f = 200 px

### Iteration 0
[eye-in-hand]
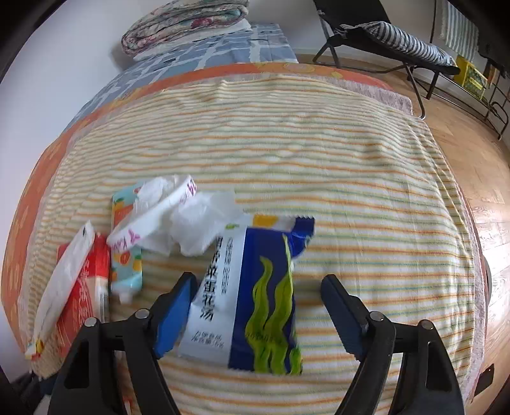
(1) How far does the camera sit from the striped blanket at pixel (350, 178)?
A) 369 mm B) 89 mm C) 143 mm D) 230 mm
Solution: C
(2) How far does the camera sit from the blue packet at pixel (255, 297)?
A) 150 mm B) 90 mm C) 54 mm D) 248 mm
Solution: B
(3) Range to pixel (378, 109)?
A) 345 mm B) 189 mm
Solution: B

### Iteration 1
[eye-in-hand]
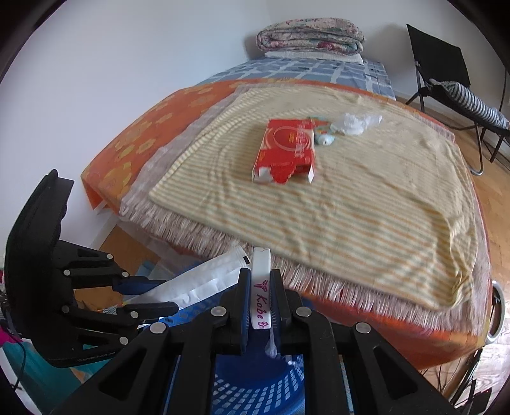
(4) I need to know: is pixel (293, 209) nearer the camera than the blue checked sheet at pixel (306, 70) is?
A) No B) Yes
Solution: B
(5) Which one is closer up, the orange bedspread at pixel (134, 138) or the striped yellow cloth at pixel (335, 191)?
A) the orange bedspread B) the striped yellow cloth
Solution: B
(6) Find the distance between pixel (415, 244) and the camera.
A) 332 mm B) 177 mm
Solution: B
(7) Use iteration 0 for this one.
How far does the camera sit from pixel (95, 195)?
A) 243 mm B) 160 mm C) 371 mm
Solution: B
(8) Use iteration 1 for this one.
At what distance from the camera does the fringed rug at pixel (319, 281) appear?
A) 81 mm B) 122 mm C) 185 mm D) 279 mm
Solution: C

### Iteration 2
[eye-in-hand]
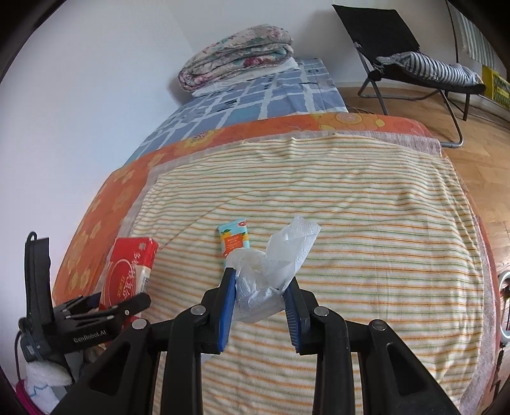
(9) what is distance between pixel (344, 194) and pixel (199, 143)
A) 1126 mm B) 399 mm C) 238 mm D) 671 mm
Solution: B
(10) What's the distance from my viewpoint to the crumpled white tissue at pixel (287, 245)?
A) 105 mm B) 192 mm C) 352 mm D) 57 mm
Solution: A
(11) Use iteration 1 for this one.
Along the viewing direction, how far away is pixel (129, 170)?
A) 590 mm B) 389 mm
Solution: B
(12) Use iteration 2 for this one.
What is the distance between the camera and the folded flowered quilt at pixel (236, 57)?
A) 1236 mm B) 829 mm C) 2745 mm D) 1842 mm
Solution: B

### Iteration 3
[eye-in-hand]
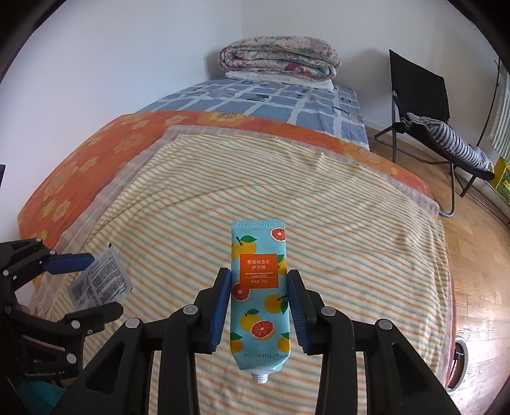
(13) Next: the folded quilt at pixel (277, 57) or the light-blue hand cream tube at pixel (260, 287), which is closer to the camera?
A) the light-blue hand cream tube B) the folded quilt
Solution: A
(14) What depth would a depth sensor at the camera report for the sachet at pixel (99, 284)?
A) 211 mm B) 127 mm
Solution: B
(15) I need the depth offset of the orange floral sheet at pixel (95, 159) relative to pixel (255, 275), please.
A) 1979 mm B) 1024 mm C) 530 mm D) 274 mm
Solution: D
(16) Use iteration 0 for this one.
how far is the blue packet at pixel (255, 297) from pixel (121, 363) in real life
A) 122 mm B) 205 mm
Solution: A
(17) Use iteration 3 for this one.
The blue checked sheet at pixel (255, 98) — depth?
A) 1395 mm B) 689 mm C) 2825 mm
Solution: B
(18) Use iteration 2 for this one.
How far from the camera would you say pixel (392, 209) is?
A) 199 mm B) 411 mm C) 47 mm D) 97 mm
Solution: A
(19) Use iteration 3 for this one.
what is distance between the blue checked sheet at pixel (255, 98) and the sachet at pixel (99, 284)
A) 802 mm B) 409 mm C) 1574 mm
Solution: A
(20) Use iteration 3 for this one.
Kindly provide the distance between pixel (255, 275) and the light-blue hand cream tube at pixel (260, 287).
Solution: 8 mm.
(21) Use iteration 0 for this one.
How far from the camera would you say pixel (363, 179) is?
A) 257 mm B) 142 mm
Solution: B
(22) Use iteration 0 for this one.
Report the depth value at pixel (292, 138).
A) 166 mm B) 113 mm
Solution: A
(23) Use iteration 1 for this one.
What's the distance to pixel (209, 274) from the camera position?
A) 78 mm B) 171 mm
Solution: B
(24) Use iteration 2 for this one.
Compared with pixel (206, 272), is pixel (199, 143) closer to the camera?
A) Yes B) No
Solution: B
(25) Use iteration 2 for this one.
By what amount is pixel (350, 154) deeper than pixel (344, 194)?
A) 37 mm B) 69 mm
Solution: A
